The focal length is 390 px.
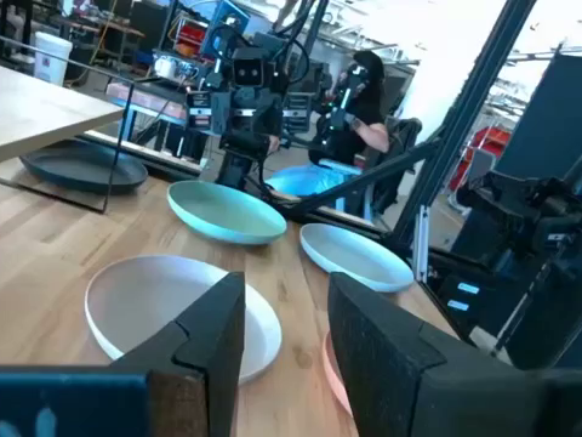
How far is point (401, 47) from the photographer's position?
410.2 centimetres

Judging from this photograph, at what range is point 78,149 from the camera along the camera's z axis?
0.667 meters

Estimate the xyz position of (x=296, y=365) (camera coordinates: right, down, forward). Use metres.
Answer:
(0.004, 0.141, 0.376)

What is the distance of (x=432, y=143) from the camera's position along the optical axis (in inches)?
29.02

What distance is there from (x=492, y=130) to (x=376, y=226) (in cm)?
401.1

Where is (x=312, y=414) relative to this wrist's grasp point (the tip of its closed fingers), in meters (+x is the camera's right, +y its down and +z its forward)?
(0.017, 0.143, 0.216)

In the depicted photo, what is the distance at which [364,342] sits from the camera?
8.2 cm

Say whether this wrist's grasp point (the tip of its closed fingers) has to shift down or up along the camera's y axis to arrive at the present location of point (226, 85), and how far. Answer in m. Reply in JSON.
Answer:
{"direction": "up", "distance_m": 0.218}

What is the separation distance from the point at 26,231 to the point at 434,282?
707 millimetres

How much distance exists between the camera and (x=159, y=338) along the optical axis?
0.066 m

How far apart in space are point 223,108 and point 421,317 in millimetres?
410

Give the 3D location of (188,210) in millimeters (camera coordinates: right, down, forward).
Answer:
(-165, -13, 619)

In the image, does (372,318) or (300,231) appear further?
(300,231)

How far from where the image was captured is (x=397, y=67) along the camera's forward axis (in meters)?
4.200

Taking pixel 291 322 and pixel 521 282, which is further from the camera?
pixel 521 282

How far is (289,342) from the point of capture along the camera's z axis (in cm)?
40.6

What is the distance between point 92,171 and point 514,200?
783mm

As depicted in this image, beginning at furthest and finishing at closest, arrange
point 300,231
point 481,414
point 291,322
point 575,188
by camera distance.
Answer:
point 575,188 → point 300,231 → point 291,322 → point 481,414

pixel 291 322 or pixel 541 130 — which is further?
pixel 541 130

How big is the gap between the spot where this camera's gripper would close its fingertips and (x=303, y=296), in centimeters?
40.5

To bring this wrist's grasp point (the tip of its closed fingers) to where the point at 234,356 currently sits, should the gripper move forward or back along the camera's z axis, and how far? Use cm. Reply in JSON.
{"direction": "back", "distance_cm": 2.9}

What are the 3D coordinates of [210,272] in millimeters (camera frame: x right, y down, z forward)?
(-95, 63, 452)

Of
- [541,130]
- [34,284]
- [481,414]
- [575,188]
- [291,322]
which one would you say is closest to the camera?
[481,414]

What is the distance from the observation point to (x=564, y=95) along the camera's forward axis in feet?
6.829

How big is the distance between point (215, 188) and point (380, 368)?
632 mm

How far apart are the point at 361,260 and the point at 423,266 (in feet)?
0.406

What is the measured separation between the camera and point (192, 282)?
44.0cm
